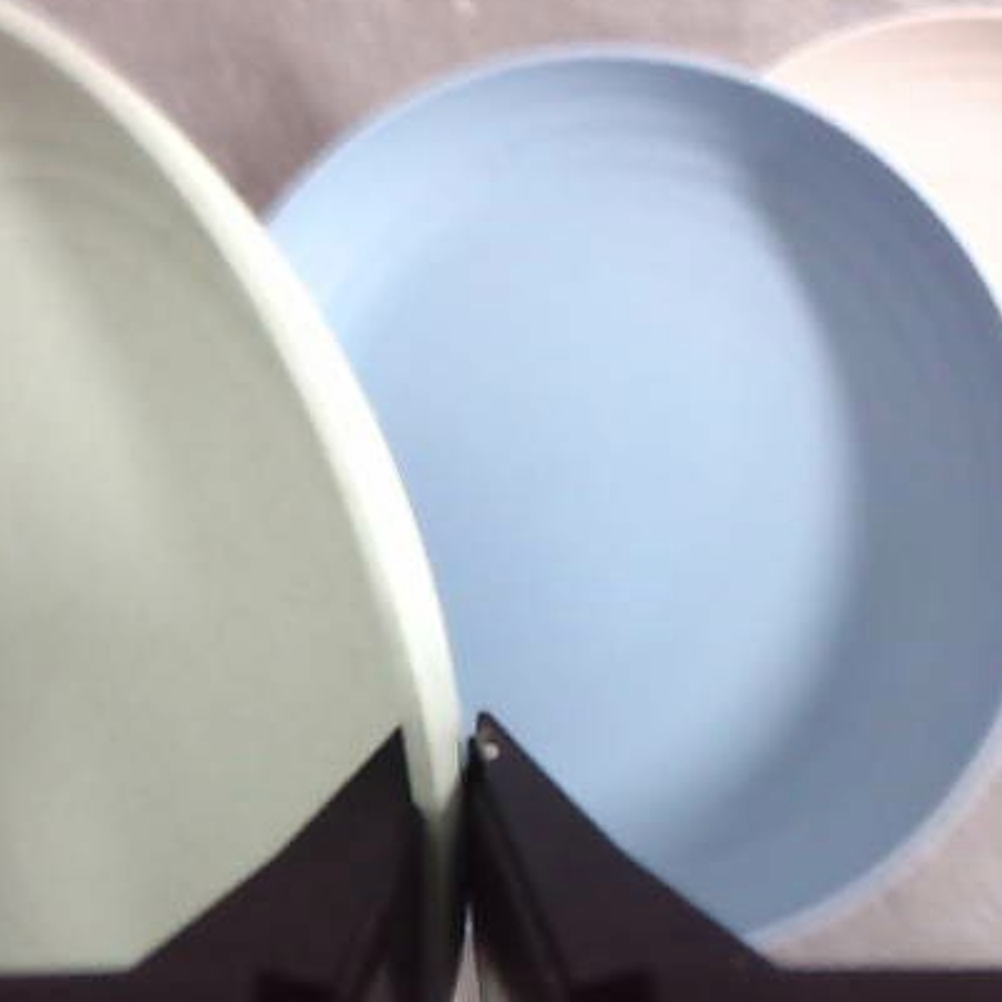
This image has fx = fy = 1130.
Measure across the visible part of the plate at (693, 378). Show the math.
True size ≈ 17.5 cm
Opposite edges: (549, 54), (879, 869)
Size in pixels = sqrt((879 - 549)^2 + (869 - 54)^2) = 879 px
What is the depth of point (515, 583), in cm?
27.2
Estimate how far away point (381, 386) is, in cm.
27.4
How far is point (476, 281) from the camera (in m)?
0.263
